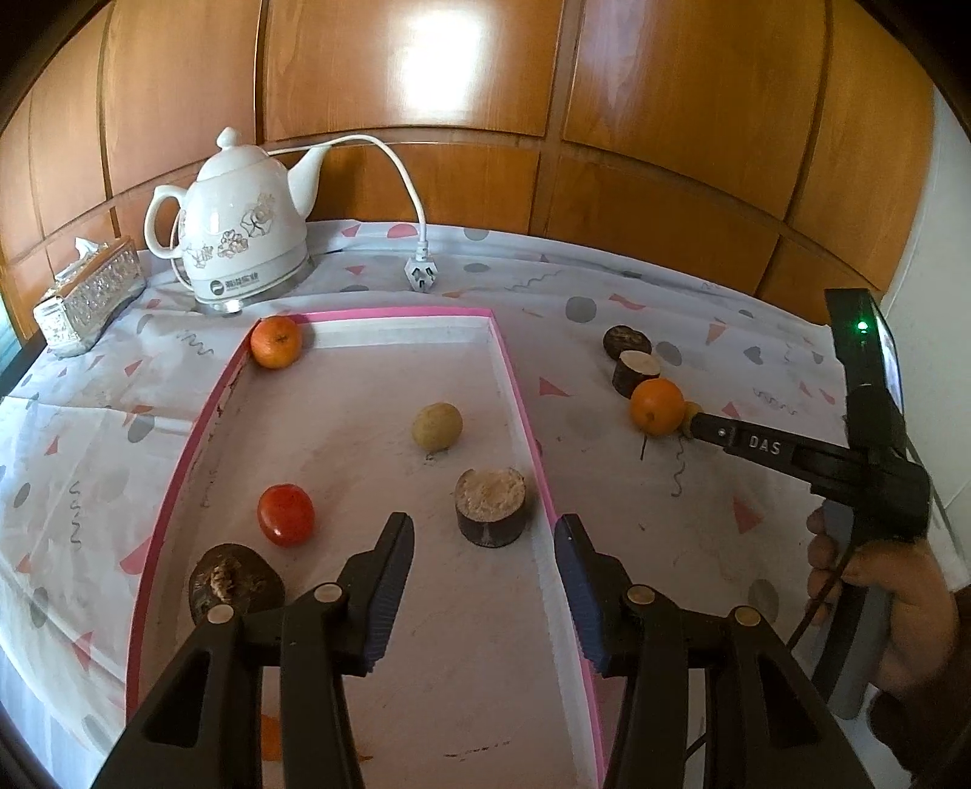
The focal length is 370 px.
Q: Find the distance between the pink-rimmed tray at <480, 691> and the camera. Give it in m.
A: It's roughly 0.124 metres from the lens.
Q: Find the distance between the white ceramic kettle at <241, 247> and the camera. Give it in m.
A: It's roughly 0.278 metres from the lens.
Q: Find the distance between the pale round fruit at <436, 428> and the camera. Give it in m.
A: It's roughly 0.199 metres from the lens.
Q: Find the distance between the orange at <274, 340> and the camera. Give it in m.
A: It's roughly 0.228 metres from the lens.
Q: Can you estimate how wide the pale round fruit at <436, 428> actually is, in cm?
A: It's about 2.9 centimetres across.
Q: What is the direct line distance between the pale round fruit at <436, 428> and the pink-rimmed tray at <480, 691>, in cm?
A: My estimate is 13.3 centimetres.
